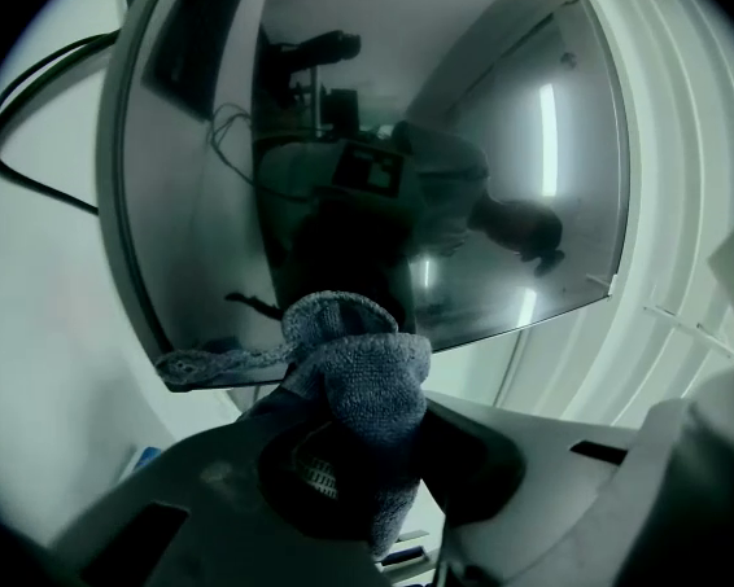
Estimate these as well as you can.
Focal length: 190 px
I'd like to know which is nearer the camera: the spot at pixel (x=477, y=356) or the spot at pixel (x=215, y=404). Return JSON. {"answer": "spot at pixel (x=215, y=404)"}
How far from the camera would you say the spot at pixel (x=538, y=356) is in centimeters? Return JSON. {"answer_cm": 68.9}
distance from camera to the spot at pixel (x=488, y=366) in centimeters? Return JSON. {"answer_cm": 77.3}
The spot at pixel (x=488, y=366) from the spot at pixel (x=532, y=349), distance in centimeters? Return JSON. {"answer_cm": 23.6}
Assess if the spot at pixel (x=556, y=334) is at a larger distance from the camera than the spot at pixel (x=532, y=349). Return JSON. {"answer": false}
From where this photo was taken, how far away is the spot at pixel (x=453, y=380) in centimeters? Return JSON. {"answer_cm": 73.9}
